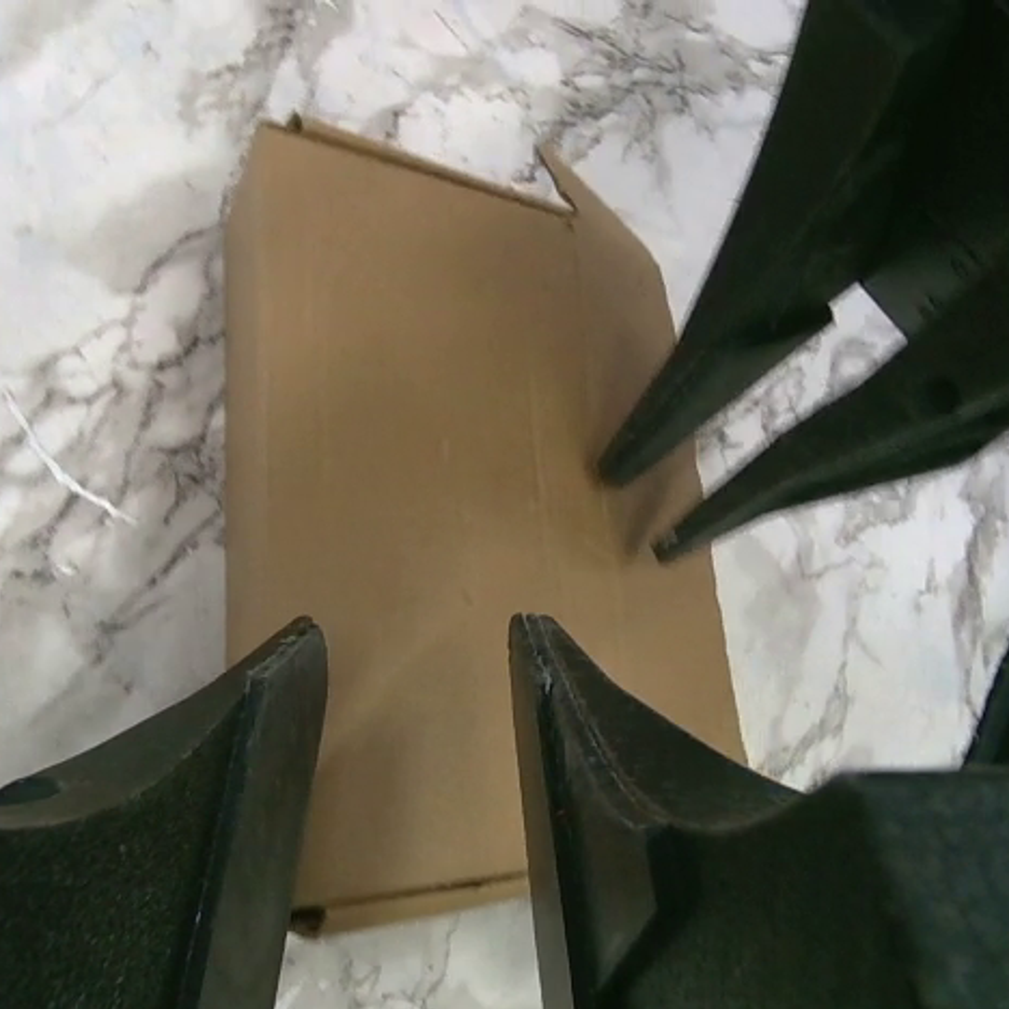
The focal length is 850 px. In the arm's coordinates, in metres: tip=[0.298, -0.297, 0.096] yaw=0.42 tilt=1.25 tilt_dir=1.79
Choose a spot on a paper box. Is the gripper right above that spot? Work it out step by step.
Paper box: pixel (408, 496)
Going straight down, the gripper lands at: (348, 659)
Error right in the image ~ 0.013 m
Error up in the image ~ 0.038 m
Image right, in the arm's axes = (cos(yaw), sin(yaw)) = (cos(0.42), sin(0.42)) = (0.913, 0.408)
Image up, in the arm's axes = (-sin(yaw), cos(yaw)) = (-0.408, 0.913)
Move = error right * image right + error up * image up = 0.013 * (0.913, 0.408) + 0.038 * (-0.408, 0.913) = (-0.004, 0.040) m
New position = tip + move = (0.298, -0.297) + (-0.004, 0.040) = (0.294, -0.257) m
Distance to move = sqrt((-0.004)**2 + 0.040**2) = 0.040 m
Lined up (within 0.02 m)? 0.040 >= 0.02, so no
